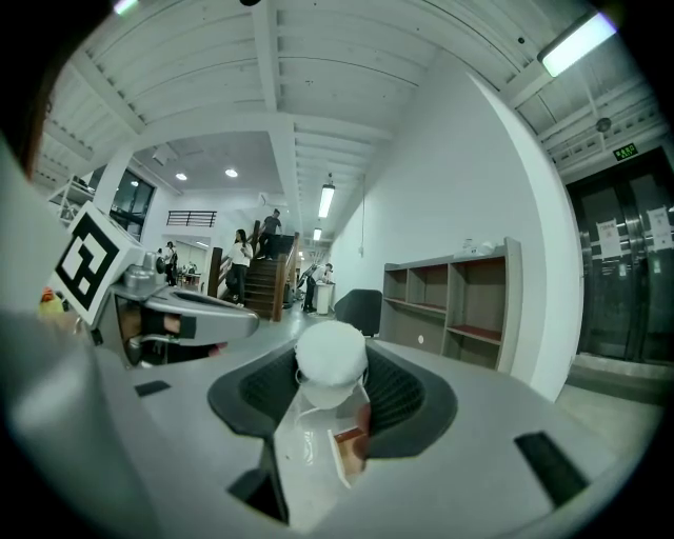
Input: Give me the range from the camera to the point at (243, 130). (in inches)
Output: 49.2in
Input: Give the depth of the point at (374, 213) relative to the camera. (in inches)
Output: 72.7in
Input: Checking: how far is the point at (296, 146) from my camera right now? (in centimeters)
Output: 178.2cm
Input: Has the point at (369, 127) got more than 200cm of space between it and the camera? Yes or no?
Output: No
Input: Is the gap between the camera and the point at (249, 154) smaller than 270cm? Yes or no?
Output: No
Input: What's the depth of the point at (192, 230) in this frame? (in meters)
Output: 5.316m
